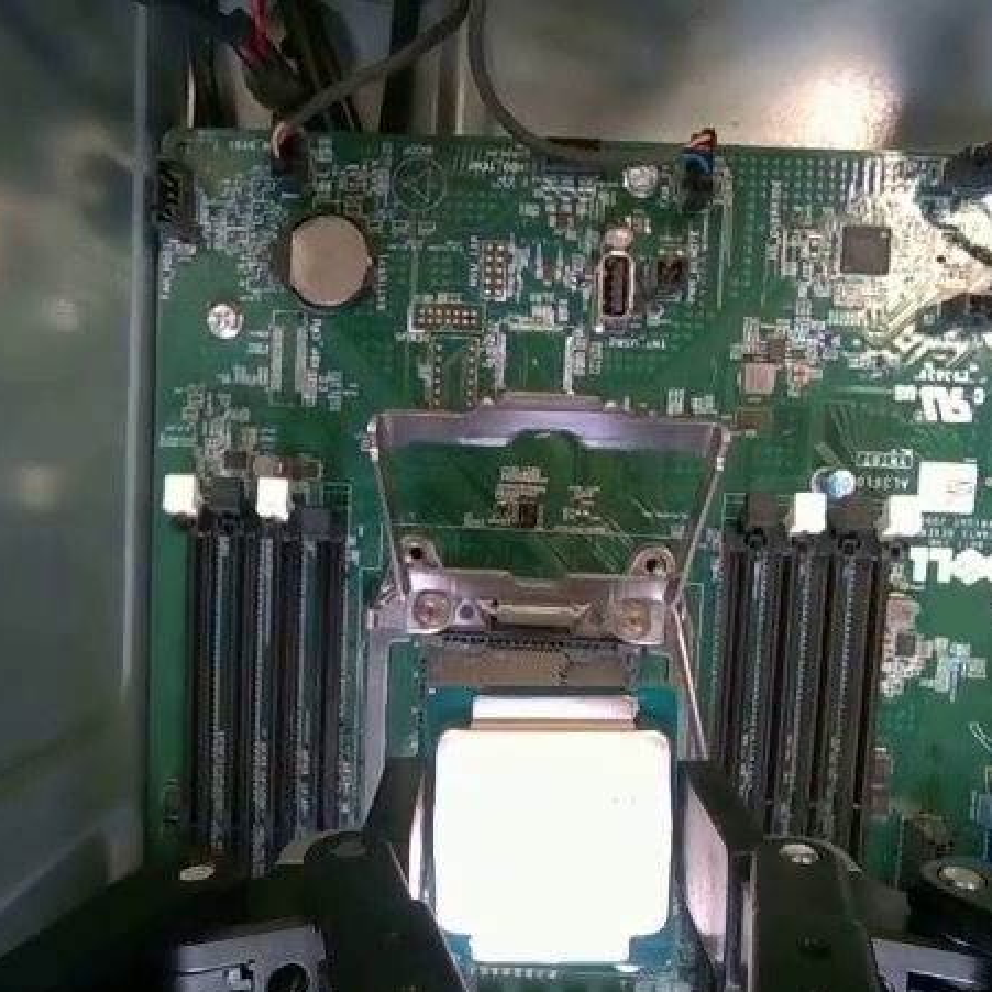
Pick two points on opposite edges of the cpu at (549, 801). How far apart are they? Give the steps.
Actual size ≈ 4.3 cm
Edge pixels: (547, 961), (551, 693)
Apparent size = √((551 - 547)² + (961 - 693)²) = 268 px
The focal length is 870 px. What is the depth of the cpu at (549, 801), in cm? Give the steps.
Distance from the camera = focal length × actual size / apparent size = 870 × 4.3 / 268 = 14.0 cm
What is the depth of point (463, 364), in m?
0.199
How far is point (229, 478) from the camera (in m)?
0.183
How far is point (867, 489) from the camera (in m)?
0.198
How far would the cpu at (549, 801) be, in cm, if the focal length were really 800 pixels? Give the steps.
Distance from the camera = focal length × actual size / apparent size = 800 × 4.3 / 268 = 12.8 cm
